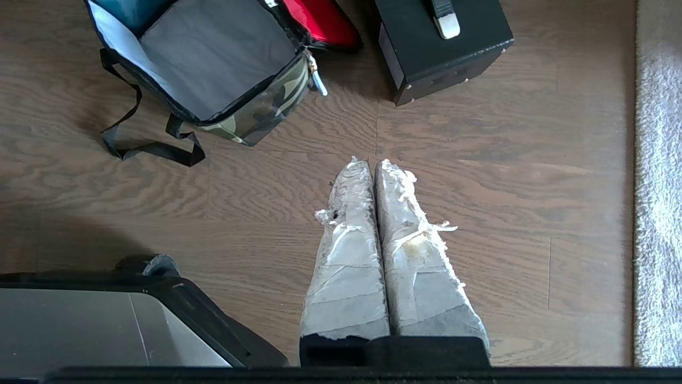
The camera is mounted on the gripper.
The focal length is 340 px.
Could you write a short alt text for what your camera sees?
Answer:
A robot gripper with worn, tape-wrapped fingers points over a wood floor near an open camouflage bag and a black box.
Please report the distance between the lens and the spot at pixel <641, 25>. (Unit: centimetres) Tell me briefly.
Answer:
60.2 centimetres, roughly.
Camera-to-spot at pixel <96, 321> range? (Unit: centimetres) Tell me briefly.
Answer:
Roughly 37.9 centimetres from the viewpoint.
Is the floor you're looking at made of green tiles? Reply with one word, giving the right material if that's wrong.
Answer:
Wood
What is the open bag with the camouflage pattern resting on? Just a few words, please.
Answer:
On the wooden floor
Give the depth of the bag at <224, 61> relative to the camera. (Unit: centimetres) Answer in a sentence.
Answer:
I'd say 62.8 centimetres.
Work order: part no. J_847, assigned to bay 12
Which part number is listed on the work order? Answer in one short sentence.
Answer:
The part number listed is J_847.
